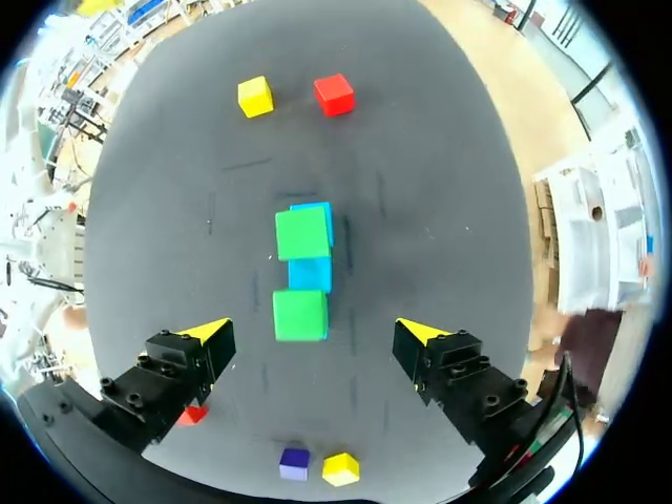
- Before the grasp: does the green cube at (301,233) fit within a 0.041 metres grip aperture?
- yes
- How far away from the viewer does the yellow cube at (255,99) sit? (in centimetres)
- 18.3 centimetres
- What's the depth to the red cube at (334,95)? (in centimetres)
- 17.1 centimetres
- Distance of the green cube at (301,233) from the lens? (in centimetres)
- 13.1 centimetres
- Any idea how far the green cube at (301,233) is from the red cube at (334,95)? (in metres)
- 0.139 metres
